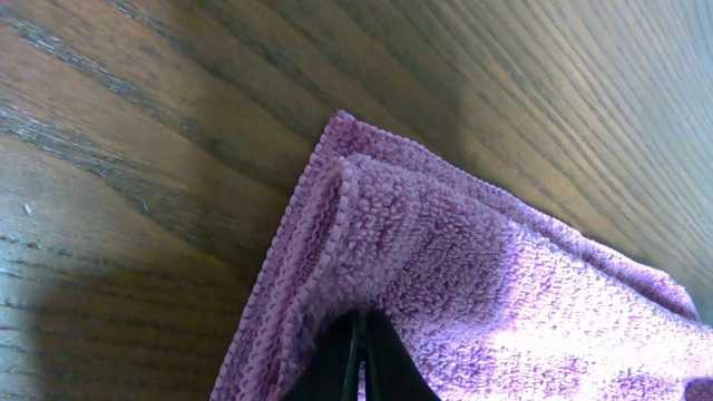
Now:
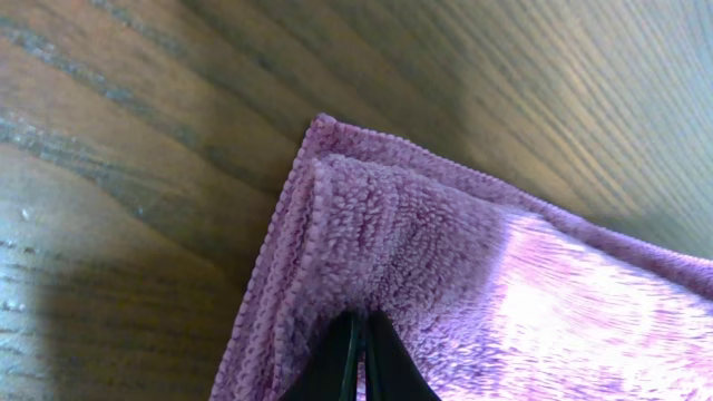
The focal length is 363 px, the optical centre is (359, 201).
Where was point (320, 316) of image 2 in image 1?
[327, 314]
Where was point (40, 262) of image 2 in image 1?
[43, 257]
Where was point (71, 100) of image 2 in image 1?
[75, 93]
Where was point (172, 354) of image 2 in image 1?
[176, 352]
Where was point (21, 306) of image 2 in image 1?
[23, 303]
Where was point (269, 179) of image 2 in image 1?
[275, 174]
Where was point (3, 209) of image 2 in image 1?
[5, 204]
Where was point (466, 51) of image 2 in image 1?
[469, 47]
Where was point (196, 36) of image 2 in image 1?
[201, 28]
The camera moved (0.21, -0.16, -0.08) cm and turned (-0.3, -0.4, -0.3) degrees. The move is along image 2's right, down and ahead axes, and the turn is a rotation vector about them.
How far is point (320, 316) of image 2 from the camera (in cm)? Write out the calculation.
In image 1: (327, 314)
Lens distortion: small
Corrected for the turn = (327, 314) rotated by (0.3, 0.4, 0.3) degrees = (329, 312)
Disparity in x = 329 - 320 = 9 px, too small to triangulate
Depth ≈ 8.9 cm
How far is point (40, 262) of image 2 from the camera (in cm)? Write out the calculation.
In image 1: (43, 257)
Lens distortion: small
Corrected for the turn = (43, 257) rotated by (0.3, 0.4, 0.3) degrees = (47, 253)
Disparity in y = 253 - 262 = -9 px, too small to triangulate
Depth ≈ 6.6 cm
